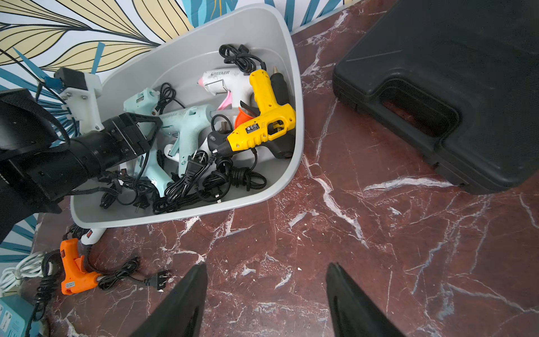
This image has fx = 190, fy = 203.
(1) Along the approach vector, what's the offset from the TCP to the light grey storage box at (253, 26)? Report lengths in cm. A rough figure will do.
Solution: The approach depth from the fingertips to the light grey storage box at (253, 26) is about 36 centimeters.
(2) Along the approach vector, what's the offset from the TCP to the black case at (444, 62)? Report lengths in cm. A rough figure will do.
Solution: The approach depth from the fingertips to the black case at (444, 62) is about 19 centimeters.
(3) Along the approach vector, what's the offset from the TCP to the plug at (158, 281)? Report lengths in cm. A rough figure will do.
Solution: The approach depth from the fingertips to the plug at (158, 281) is about 15 centimeters.
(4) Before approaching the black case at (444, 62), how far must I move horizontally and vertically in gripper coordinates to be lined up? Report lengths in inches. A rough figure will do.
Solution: The sideways and vertical offset from the gripper's axis to the black case at (444, 62) is 8 inches right and 4 inches up.
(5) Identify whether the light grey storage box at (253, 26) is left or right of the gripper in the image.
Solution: Relative to my fingers, the light grey storage box at (253, 26) is on my left.
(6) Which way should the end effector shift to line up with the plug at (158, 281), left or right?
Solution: For alignment with the plug at (158, 281), the direction of travel is left.
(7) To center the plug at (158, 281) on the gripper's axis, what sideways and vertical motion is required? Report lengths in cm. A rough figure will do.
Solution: To center the plug at (158, 281) on the tool axis, the gripper moves 19 centimeters left and 24 centimeters down.
